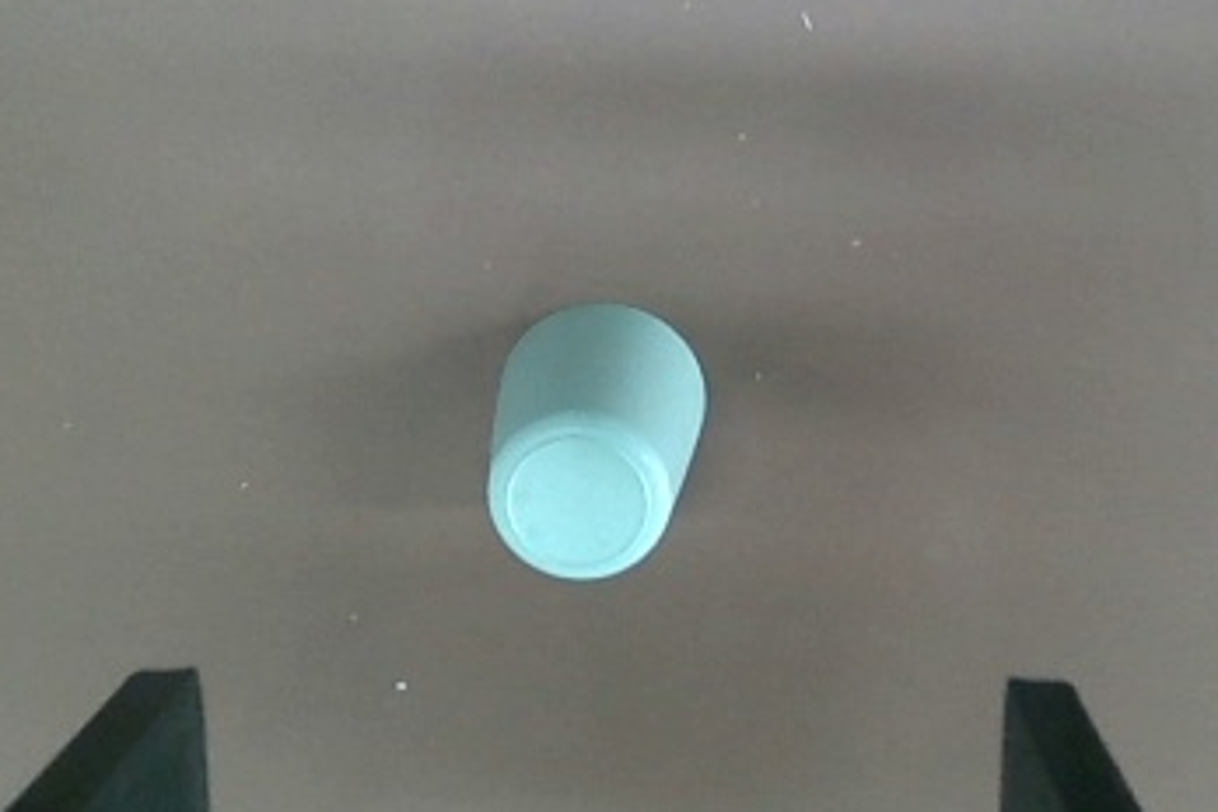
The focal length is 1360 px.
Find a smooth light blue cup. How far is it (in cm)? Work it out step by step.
Pixel: (603, 390)
Opposite edges: (498, 415), (687, 467)
Apparent size = √((687 - 498)² + (467 - 415)²) = 196 px
Actual size ≈ 6.2 cm
Depth = focal length · actual size / apparent size = 1360 · 6.2 / 196 = 43.0 cm
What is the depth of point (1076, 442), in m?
0.498
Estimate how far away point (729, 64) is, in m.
0.464
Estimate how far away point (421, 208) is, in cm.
47.8
